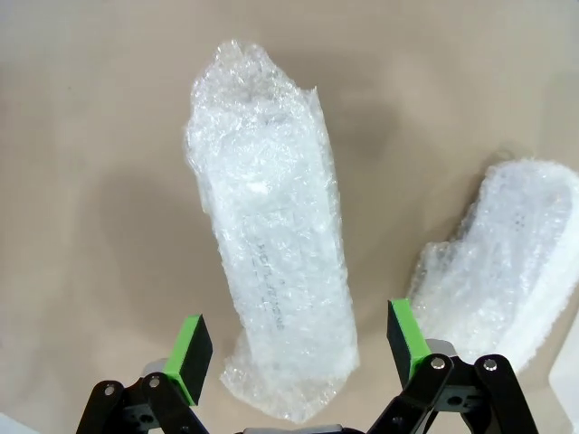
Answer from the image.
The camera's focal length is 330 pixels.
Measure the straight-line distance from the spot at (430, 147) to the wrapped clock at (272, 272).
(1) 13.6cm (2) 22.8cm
(1)
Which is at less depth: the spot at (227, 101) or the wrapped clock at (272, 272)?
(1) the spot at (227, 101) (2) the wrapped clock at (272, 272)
(1)
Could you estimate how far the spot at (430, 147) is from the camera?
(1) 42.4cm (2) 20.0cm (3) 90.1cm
(2)
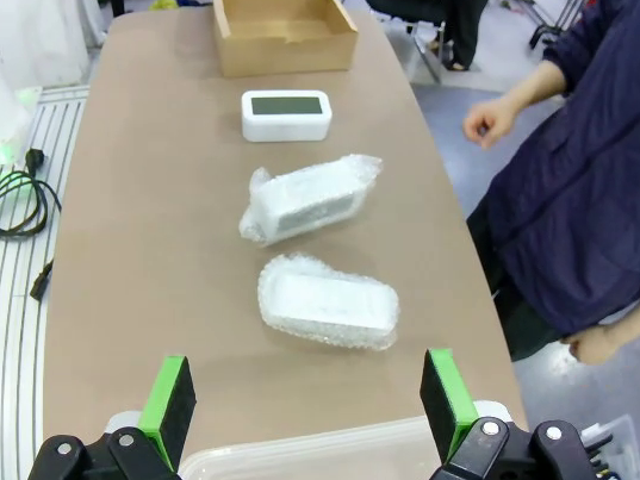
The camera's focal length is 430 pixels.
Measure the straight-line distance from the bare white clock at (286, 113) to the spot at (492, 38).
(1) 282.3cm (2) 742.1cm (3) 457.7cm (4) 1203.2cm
(1)
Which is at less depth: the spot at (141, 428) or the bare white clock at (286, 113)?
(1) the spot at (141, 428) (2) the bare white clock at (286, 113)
(1)
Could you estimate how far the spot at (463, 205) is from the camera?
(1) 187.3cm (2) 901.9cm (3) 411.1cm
(1)
